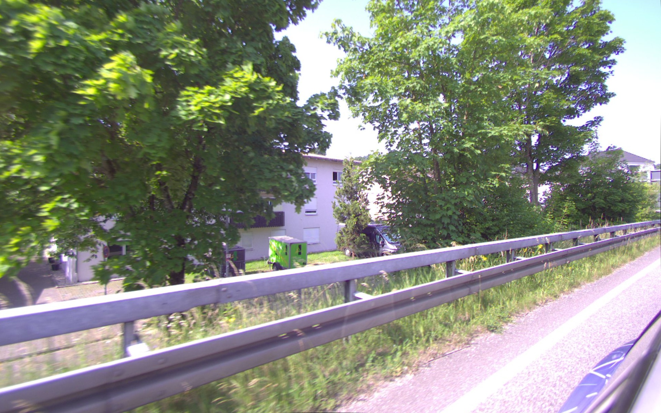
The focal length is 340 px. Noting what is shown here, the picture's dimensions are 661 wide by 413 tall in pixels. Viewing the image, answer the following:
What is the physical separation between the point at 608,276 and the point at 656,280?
743mm

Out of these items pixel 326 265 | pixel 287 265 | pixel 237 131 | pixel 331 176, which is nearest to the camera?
pixel 237 131

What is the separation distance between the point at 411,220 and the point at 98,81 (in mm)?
6656

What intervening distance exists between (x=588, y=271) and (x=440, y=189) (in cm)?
341

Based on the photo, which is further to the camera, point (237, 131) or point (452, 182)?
point (452, 182)

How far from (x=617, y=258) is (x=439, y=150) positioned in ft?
17.9

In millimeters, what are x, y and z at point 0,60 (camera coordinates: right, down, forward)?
(-2772, -1164, 2909)

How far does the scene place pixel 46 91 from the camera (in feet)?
10.8

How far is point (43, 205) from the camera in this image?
12.4 feet

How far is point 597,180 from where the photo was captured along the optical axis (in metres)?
16.9

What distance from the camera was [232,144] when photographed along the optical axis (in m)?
6.04

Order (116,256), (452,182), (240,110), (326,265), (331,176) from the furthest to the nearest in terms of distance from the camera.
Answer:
1. (331,176)
2. (326,265)
3. (452,182)
4. (116,256)
5. (240,110)

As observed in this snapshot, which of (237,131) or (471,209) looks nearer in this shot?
(237,131)

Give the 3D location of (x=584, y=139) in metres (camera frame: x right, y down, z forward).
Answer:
(10.10, -2.37, 13.38)

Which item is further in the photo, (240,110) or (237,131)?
(237,131)

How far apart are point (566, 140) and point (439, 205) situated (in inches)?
357

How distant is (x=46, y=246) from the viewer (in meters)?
3.82

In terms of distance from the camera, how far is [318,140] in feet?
20.2

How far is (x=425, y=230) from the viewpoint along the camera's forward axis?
25.8ft

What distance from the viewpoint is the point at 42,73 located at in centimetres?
327

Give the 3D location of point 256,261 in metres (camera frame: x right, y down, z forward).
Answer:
(-4.96, 4.10, 24.55)

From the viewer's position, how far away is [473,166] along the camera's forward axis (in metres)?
8.01

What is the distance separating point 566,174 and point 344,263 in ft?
45.2
